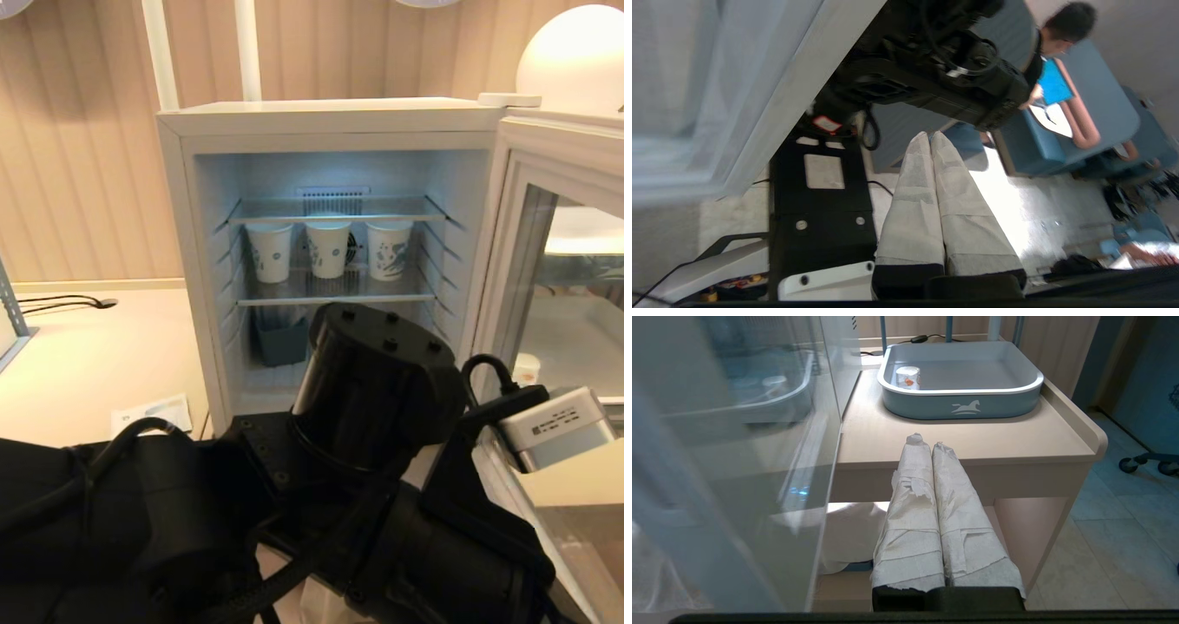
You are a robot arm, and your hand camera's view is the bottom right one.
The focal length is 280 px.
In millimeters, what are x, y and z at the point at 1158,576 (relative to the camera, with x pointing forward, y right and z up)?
(1211, 1075, -447)

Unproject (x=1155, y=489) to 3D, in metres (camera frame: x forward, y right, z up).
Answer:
(1.549, 1.368, -0.089)

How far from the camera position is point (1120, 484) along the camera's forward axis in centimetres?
157.9

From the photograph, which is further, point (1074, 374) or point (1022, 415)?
point (1074, 374)

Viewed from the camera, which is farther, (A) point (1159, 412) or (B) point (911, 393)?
(A) point (1159, 412)

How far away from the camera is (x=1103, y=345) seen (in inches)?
73.31

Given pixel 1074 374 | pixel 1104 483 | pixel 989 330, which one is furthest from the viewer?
pixel 1104 483

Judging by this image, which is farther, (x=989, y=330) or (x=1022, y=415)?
(x=989, y=330)

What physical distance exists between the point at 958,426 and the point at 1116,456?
1.700 metres

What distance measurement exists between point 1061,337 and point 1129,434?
4.492ft

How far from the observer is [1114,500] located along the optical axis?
149.5 cm

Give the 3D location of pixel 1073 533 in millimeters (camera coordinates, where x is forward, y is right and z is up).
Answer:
(1358, 804, -293)

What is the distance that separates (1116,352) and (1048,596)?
5.767ft

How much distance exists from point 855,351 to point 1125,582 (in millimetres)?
1397

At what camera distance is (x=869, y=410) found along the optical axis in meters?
0.594

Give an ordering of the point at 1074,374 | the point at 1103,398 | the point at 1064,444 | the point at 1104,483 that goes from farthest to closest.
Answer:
the point at 1103,398
the point at 1104,483
the point at 1074,374
the point at 1064,444

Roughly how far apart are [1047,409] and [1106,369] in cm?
190.6

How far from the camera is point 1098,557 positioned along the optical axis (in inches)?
50.02

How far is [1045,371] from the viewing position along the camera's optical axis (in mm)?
1044

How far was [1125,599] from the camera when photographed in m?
1.147

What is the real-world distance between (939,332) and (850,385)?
0.519 metres

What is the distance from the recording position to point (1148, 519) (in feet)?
4.635

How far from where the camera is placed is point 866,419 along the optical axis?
0.562m
